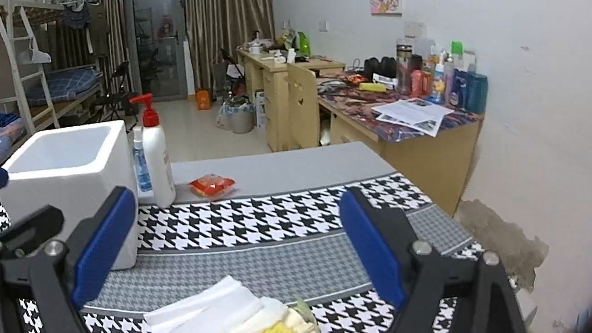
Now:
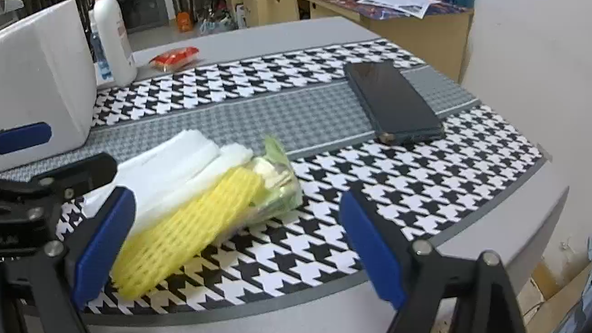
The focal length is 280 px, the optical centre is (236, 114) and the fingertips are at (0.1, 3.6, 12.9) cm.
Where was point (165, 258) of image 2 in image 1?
out of view
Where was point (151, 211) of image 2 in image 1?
out of view
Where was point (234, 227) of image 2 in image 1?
out of view
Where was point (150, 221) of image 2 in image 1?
out of view
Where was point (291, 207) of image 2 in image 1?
out of view
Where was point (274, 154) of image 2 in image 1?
[302, 308]
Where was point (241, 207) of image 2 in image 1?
out of view
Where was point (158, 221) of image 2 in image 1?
out of view
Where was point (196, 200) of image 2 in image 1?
out of view
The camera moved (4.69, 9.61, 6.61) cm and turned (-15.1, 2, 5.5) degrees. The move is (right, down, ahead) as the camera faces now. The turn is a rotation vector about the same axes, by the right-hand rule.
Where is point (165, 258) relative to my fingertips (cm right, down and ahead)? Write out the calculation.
Match in image 1: out of view, so can't triangulate
Depth by eye ≈ 13.9 cm
Right of the camera ≈ -4.0 cm
Down from the camera ≈ 8.1 cm
Offset = (right, down, depth) - fingertips = (-4.0, 8.1, 13.9) - (0.1, 3.6, 12.9) = (-4.1, 4.5, 1.0) cm
Between the fingers? no
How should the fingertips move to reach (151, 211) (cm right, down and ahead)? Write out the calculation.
Match in image 1: out of view, so can't triangulate
Depth by eye ≈ 17.4 cm
Right of the camera ≈ -5.7 cm
Down from the camera ≈ 6.6 cm
Offset = (right, down, depth) - fingertips = (-5.7, 6.6, 17.4) - (0.1, 3.6, 12.9) = (-5.8, 3.0, 4.5) cm
Between the fingers? no
